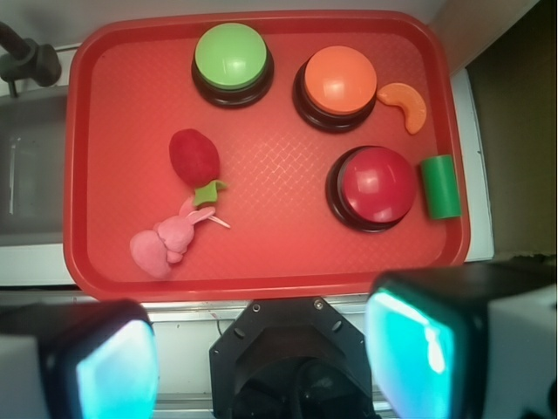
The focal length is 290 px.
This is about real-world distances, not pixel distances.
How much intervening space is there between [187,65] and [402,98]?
0.233 m

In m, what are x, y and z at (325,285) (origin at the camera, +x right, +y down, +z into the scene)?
(0.060, 0.070, 0.283)

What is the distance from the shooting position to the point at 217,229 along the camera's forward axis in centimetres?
29.1

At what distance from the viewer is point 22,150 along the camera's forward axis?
0.300 meters

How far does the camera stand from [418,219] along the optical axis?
297mm

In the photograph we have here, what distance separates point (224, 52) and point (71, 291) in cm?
29.3

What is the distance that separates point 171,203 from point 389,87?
259 mm

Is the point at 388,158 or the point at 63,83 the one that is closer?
the point at 388,158

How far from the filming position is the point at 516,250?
0.271 meters

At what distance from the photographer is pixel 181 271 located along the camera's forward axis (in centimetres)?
28.5

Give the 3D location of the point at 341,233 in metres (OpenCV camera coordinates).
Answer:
(0.079, 0.020, 0.296)

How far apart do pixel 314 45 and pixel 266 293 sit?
271 millimetres

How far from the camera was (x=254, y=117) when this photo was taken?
0.303 metres

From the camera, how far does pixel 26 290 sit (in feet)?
0.950

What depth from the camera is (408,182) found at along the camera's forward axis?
0.262m

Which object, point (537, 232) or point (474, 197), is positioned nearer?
point (537, 232)

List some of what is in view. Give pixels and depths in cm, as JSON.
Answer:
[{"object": "pink plush", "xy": [166, 243], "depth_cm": 26.8}, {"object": "red plush", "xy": [194, 157], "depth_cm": 26.7}]
